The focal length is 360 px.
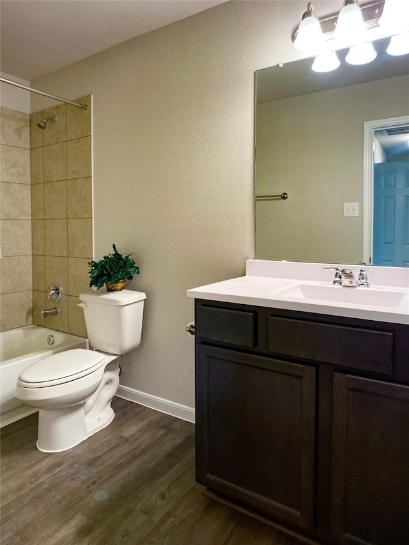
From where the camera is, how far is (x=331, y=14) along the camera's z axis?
1561 mm

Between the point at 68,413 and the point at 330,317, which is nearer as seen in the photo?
the point at 330,317

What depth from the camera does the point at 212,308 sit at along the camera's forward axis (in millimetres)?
1377

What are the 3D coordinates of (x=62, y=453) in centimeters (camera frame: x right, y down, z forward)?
(-72, 92, 183)

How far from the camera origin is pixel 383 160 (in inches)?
59.8

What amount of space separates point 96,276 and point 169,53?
134cm

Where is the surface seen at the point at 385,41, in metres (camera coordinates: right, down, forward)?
(0.75, -0.96, 1.50)

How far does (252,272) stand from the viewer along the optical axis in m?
1.84

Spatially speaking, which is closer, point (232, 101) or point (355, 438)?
point (355, 438)

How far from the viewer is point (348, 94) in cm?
160

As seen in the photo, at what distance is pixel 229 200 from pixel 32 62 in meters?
1.81

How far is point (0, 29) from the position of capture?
6.87ft

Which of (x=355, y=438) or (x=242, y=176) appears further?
(x=242, y=176)

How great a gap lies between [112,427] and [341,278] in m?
1.51

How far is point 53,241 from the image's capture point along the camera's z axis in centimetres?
278

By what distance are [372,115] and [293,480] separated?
1485 mm

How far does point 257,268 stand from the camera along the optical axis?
72.1 inches

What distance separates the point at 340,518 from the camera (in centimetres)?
117

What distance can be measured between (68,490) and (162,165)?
172 centimetres

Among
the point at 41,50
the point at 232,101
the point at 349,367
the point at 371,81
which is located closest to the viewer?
the point at 349,367

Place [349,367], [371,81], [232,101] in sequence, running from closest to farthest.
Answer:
1. [349,367]
2. [371,81]
3. [232,101]

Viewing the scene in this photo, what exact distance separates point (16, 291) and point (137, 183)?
142 centimetres

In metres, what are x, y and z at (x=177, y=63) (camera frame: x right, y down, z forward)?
(-0.15, -1.18, 2.04)
